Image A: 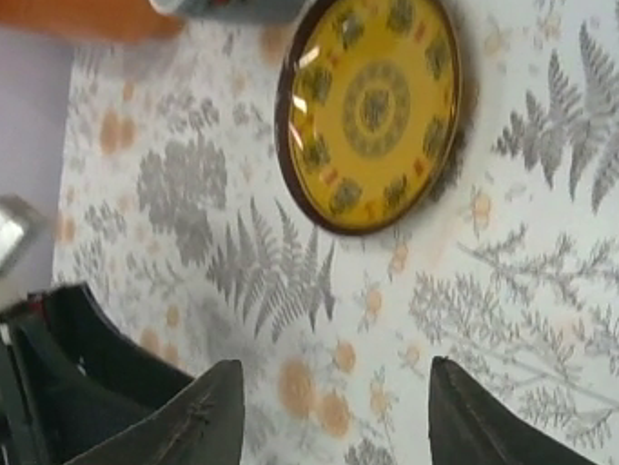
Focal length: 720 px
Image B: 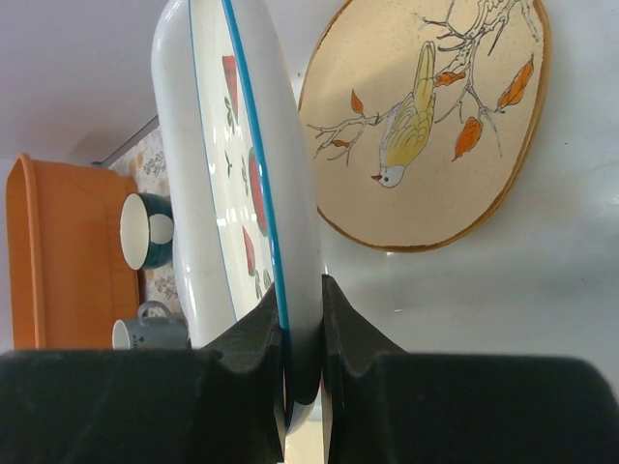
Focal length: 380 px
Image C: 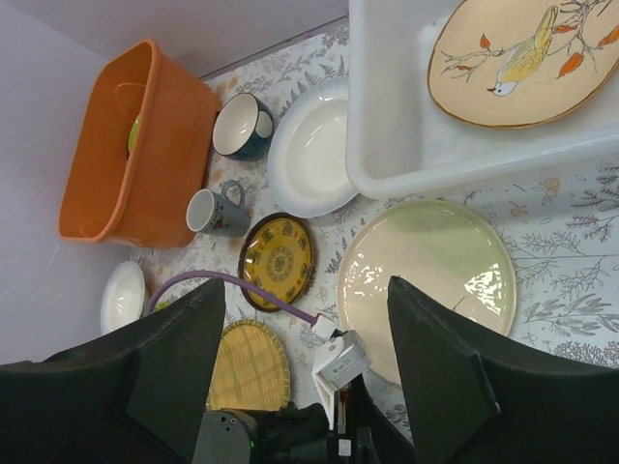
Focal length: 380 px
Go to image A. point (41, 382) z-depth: 0.354m.
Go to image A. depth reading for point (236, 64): 0.537m.
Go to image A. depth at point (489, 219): 0.353m.
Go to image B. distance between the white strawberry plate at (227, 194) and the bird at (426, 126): 0.144m.
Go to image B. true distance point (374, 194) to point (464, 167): 0.073m.
